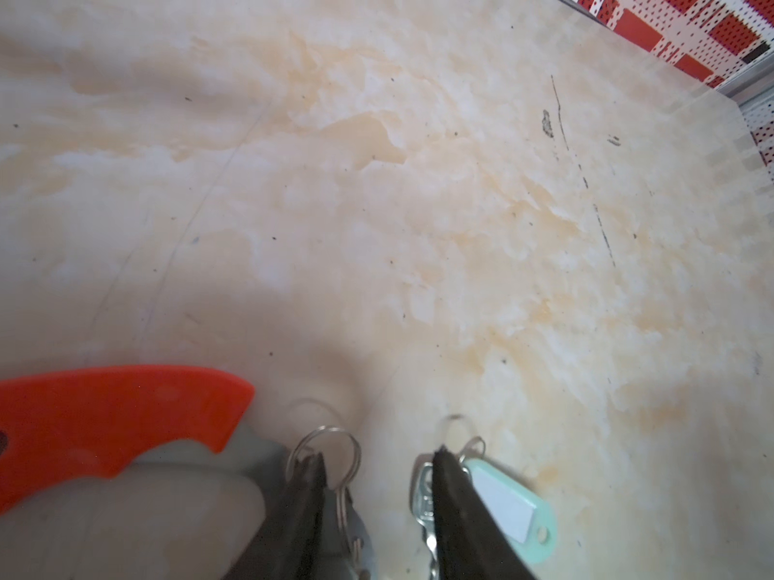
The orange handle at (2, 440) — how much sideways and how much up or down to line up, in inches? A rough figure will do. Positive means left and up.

[4, 1]

